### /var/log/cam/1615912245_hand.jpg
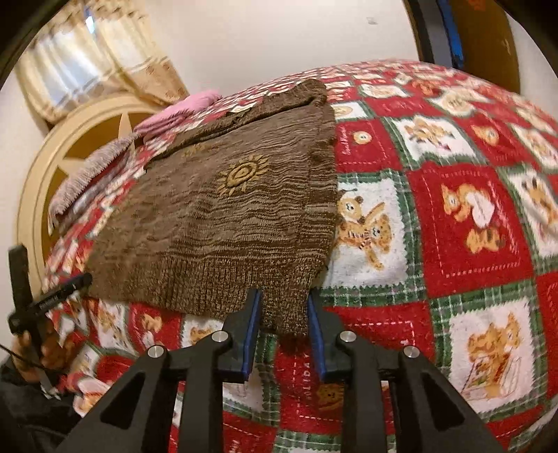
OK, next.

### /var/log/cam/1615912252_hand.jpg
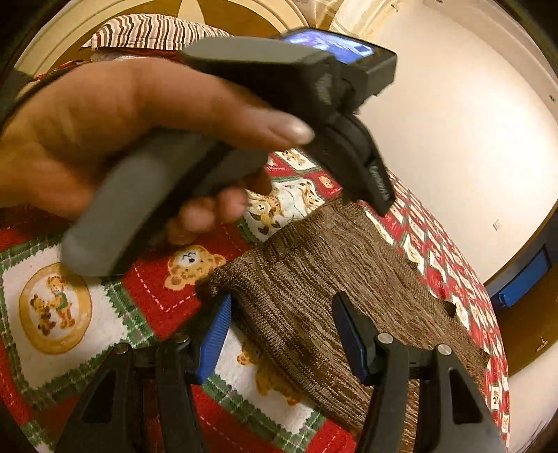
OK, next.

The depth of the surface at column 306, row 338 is 12 cm.
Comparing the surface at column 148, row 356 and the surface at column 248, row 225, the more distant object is the surface at column 248, row 225.
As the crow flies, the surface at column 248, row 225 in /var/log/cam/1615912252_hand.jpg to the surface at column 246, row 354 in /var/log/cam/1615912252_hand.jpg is 10 cm.
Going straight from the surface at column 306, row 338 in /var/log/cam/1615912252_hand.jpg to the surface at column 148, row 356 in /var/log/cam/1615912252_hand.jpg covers 9 cm.
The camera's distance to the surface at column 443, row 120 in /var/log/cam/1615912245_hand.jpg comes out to 16 cm.
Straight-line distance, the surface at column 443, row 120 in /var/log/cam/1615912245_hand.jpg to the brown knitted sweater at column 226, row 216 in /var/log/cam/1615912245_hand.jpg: 25 cm.
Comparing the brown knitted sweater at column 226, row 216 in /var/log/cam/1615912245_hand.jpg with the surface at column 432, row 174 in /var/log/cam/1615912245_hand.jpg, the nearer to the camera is the surface at column 432, row 174 in /var/log/cam/1615912245_hand.jpg.
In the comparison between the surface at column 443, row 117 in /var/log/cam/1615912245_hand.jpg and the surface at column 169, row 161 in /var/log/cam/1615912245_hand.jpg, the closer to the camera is the surface at column 443, row 117 in /var/log/cam/1615912245_hand.jpg.
